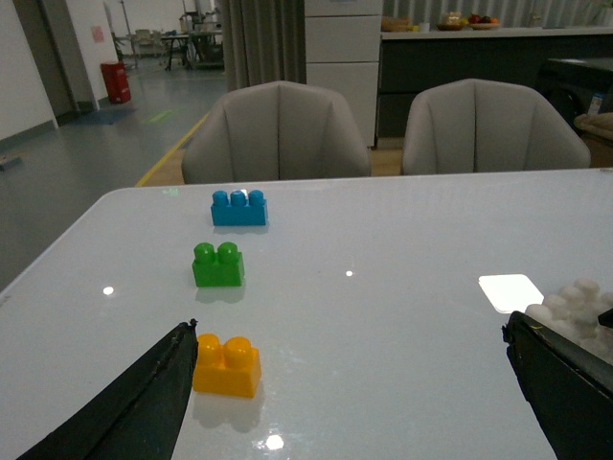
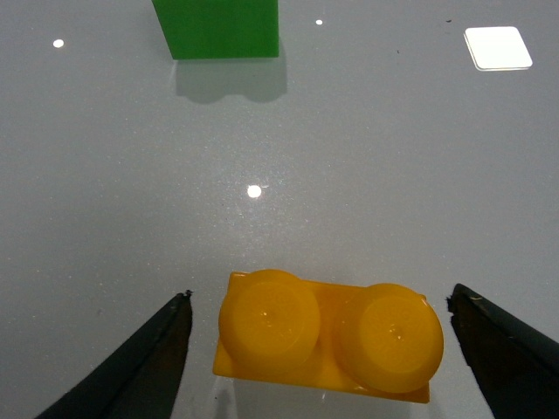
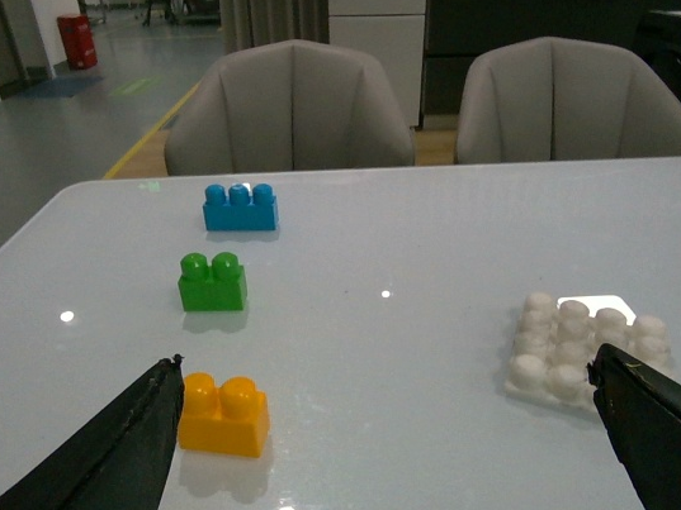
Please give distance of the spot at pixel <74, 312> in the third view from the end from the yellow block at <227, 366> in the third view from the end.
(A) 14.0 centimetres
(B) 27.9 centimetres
(B)
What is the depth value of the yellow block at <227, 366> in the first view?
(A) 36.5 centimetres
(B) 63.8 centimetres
(A)
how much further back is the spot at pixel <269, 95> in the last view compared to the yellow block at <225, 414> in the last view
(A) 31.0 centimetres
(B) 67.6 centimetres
(B)
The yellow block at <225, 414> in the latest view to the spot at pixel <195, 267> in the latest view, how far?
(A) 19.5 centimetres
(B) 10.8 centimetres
(A)
